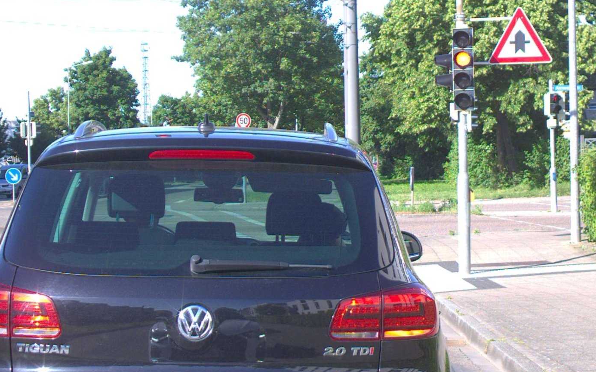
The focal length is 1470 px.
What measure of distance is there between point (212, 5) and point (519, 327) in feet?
187

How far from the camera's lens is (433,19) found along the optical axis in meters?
48.8

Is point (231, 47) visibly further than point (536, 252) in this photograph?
Yes

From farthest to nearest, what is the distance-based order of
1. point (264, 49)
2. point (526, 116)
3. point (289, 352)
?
point (264, 49), point (526, 116), point (289, 352)

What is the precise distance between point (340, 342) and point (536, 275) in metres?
14.6

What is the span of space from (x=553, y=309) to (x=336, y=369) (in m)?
10.0

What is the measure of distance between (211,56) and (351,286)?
62.9 m

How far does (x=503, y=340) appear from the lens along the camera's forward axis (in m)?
12.2

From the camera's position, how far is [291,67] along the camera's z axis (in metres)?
68.0

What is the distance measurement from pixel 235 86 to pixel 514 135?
842 inches

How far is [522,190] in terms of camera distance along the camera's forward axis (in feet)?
165

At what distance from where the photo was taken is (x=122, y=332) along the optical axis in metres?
4.68

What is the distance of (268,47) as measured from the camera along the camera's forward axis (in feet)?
219

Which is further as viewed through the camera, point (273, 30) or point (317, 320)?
point (273, 30)

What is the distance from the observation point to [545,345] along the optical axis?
11.8m

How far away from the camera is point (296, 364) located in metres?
4.67

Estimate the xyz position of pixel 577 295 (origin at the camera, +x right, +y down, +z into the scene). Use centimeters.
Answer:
(300, 116, 1582)

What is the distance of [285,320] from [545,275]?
14622 millimetres

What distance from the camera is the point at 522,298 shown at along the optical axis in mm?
15633

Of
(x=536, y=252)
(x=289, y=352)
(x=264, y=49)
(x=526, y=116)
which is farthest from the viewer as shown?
(x=264, y=49)

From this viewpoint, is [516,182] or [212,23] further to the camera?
[212,23]

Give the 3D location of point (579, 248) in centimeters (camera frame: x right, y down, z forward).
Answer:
(435, 97, 2280)

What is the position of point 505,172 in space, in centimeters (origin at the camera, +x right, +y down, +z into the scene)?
(788, -51, 5608)
